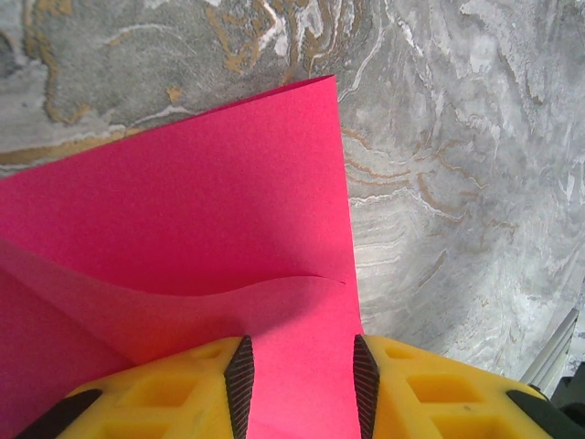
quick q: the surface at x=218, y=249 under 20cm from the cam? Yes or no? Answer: yes
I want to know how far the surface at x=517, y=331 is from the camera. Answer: 31cm
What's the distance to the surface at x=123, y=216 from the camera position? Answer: 6cm
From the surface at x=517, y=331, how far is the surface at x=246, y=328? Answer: 31cm
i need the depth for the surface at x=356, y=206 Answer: 11cm
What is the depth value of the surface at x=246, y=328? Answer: 9cm
